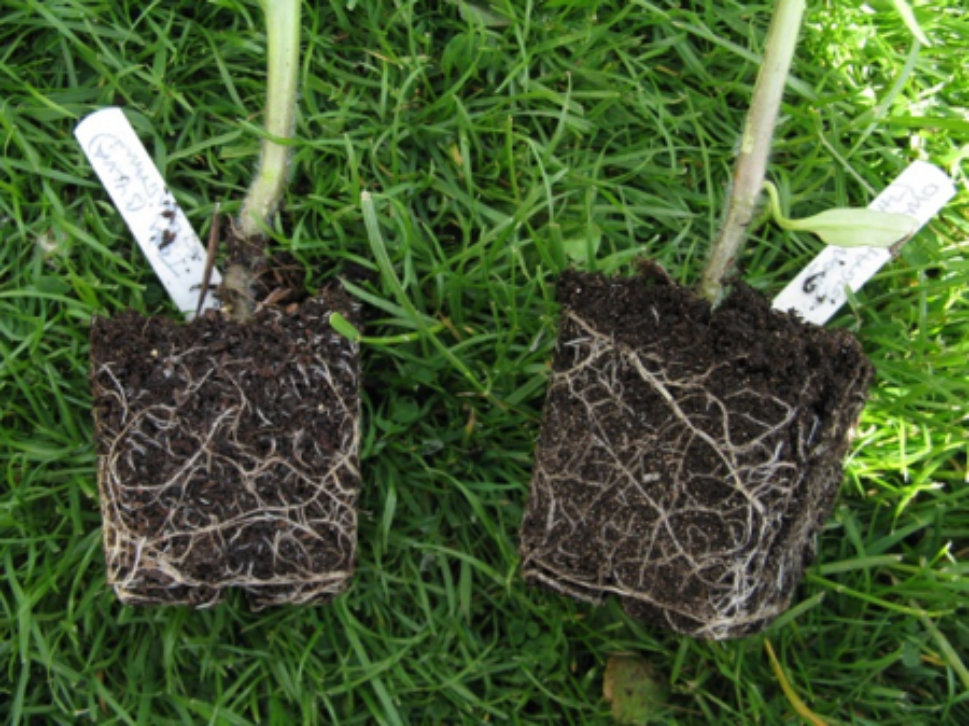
Based on the photo, the length of the small green leaf at pixel (847, 225) is estimated at 3.6 cm.
The range from the camera to the soil block at pixel (685, 453) is 34.1 cm.
The estimated width of the soil block at pixel (685, 453) is 8.9 cm.
The span of the small green leaf at pixel (847, 225) from edge to edge is 1.0 cm.
The plant label stake at pixel (147, 207) has a width of 1.5 cm.
